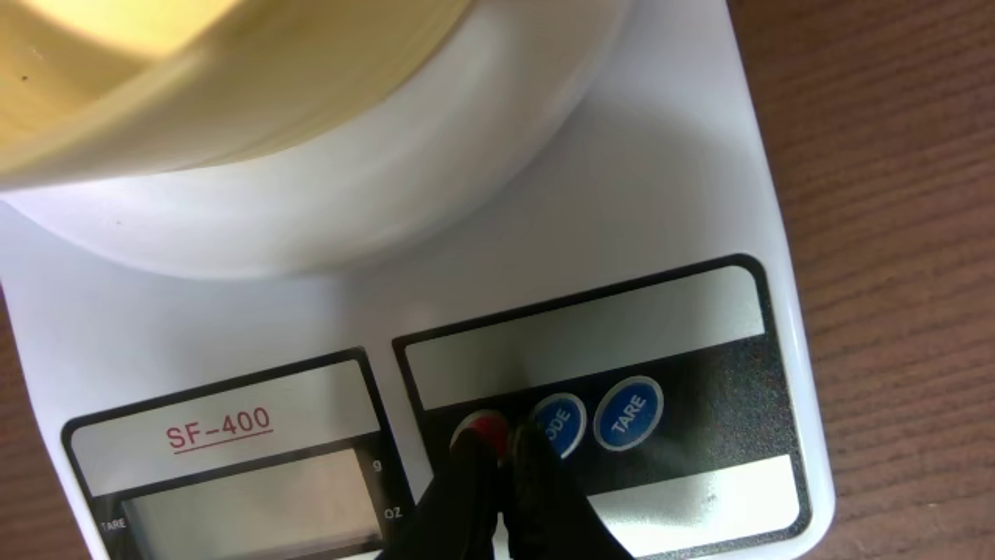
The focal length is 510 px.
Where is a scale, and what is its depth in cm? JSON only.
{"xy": [254, 405], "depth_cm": 9.9}
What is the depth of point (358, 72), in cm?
7.4
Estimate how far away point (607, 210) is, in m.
0.090
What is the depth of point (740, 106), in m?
0.087
